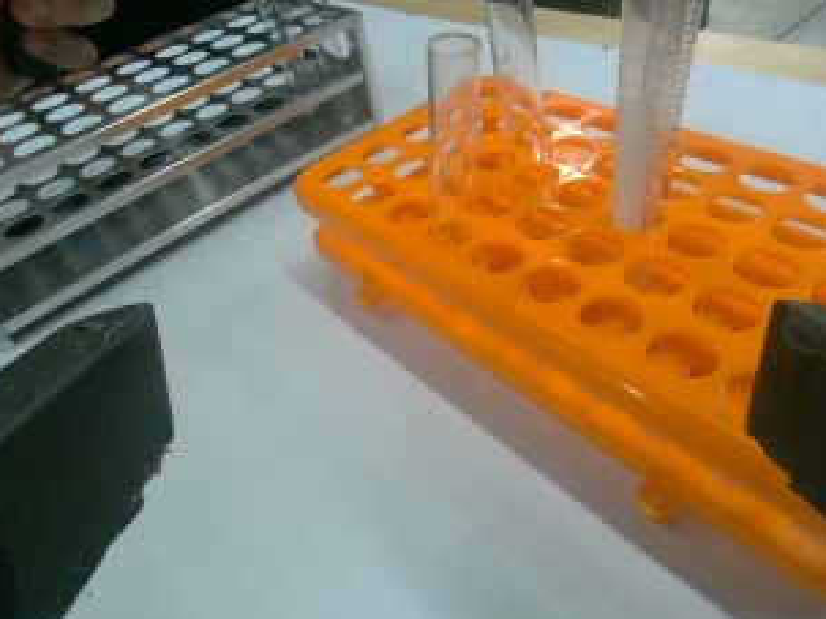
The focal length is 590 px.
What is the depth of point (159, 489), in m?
0.212
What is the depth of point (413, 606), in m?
0.169
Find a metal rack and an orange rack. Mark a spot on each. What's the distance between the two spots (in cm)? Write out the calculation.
Metal rack: at (91, 189), depth ≈ 29.0 cm
Orange rack: at (612, 317), depth ≈ 17.6 cm
Gap in the image plane ≈ 22.7 cm
Depth gap = 29.0 - 17.6 = 11.4 cm
Total distance = √(gap in the image plane² + depth gap²) = √(22.7² + 11.4²) = 25.4 cm
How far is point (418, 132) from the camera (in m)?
0.293
